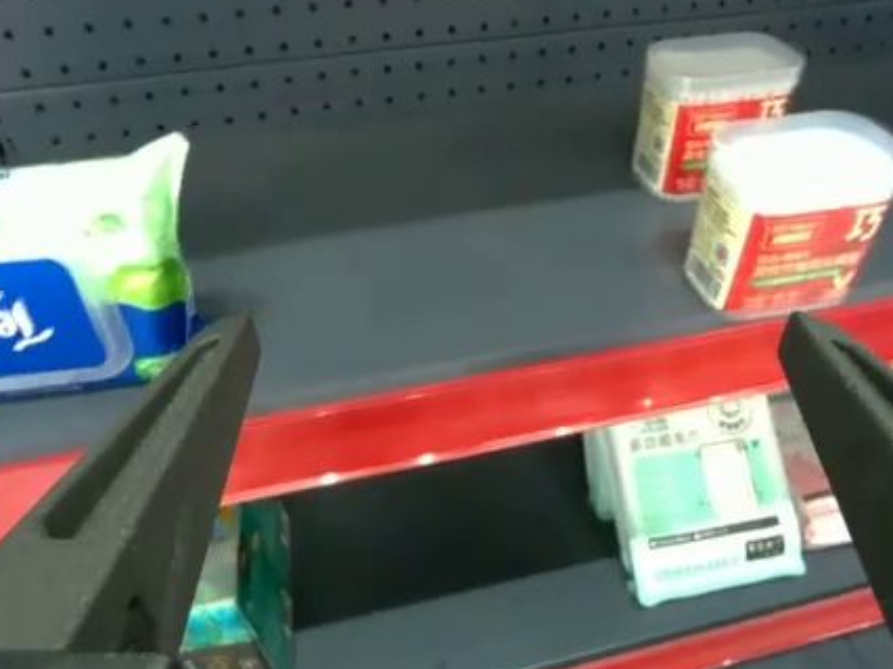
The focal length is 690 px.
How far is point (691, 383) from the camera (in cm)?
35.7
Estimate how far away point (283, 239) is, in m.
0.417
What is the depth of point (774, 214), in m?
0.315
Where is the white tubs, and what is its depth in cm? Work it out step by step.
Position in the image: (789, 212)
Endpoints: (730, 317), (833, 111)
Size in the image = sqrt((833 - 730)**2 + (317 - 111)**2) = 230 px
Physical size ~ 11.0 cm
Depth = focal length * physical size / size in the image = 690 * 11.0 / 230 = 33.0 cm
